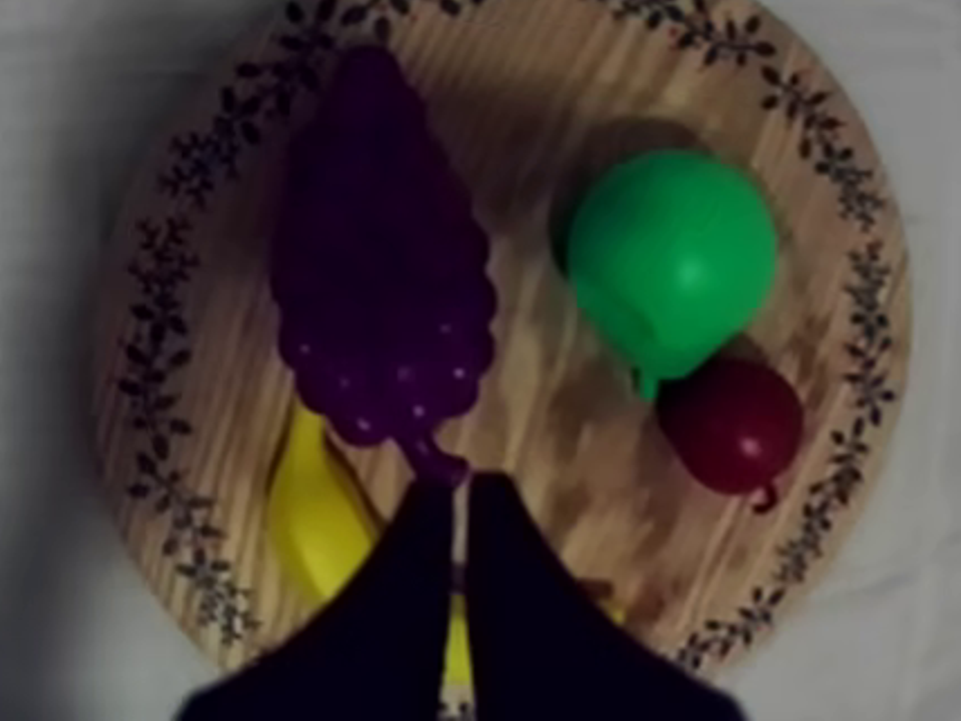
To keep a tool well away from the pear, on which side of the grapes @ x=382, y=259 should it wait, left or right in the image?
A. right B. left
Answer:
B. left
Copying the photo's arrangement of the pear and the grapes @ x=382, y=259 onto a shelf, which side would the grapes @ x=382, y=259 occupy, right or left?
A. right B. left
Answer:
B. left
